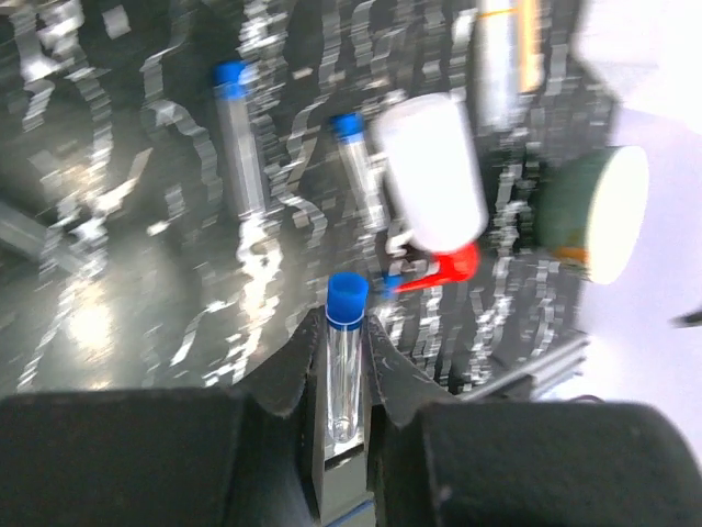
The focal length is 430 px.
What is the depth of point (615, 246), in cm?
49.3
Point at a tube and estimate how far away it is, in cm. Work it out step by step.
Position in the image: (247, 187)
Endpoints: (231, 61), (250, 215)
Apparent span = √((250 − 231)² + (215 − 61)²) = 155 px
Actual span ≈ 8.3 cm
Distance = focal length × actual span / apparent span = 430 × 8.3 / 155 = 23.0 cm
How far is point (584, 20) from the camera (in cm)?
47.4
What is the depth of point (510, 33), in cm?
37.8
